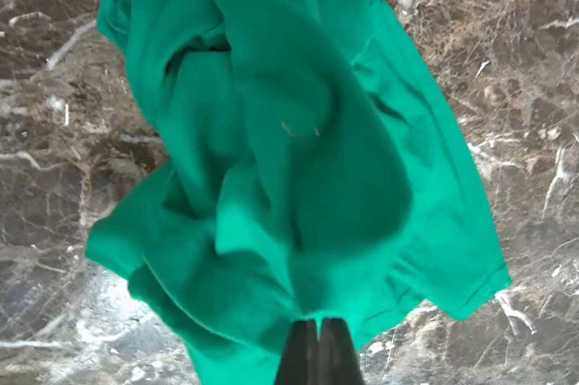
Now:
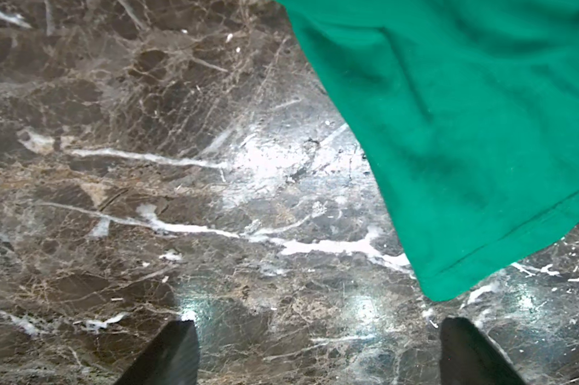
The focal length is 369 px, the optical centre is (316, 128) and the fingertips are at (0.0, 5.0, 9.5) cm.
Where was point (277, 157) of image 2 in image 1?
[103, 334]
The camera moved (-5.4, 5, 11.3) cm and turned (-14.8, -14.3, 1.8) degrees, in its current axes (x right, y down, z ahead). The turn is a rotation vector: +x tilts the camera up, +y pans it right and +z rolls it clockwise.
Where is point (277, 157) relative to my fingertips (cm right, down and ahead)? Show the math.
Match in image 1: (103, 334)
Lens distortion: small, but non-square pixels can throw off triangulation
Estimated depth ≈ 20.2 cm
Right of the camera = (x - centre x) * depth / focal length = (277 - 316) * 20.2 / 369 = -2.1 cm
Down from the camera = (y - centre y) * depth / focal length = (157 - 128) * 20.2 / 369 = 1.6 cm
From the fingertips = (right, down, depth) - fingertips = (-2.1, 1.6, 20.2) - (0.0, 5.0, 9.5) = (-2.1, -3.4, 10.7) cm
Between the fingers? no
